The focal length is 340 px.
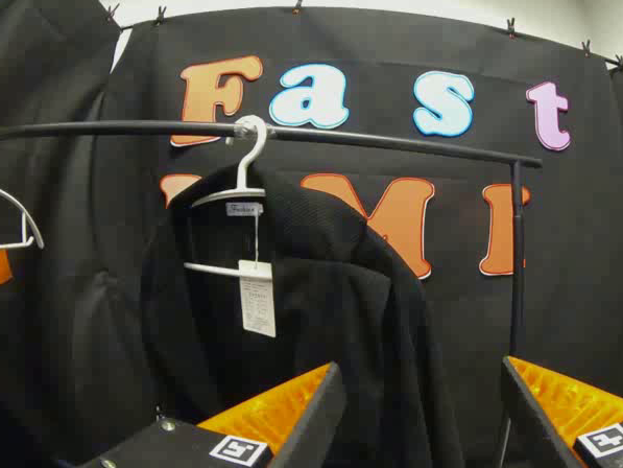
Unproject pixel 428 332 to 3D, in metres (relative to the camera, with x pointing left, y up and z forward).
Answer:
(-0.104, -0.108, 0.287)

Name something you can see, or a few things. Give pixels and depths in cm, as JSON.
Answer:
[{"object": "black rail", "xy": [326, 138], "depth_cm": 42.1}, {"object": "garment", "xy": [326, 316], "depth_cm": 30.6}]

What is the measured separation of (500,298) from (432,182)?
50.0 centimetres

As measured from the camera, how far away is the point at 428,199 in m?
0.95

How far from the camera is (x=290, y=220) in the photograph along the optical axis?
329mm

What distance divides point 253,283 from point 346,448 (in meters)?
0.24

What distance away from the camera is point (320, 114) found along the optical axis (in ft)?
3.24

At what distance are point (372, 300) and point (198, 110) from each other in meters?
1.01

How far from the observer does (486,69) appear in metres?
0.95

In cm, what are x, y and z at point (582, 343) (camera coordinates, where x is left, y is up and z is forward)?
(-100.9, -53.4, 92.1)

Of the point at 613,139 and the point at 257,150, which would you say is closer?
the point at 257,150

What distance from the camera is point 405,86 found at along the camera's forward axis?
971 millimetres

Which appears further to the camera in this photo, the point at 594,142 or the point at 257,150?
the point at 594,142

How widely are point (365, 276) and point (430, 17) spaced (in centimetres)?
126.2

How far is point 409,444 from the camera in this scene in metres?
0.27

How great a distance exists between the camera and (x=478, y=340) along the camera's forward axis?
96.4cm

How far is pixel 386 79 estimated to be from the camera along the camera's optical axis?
0.98 meters
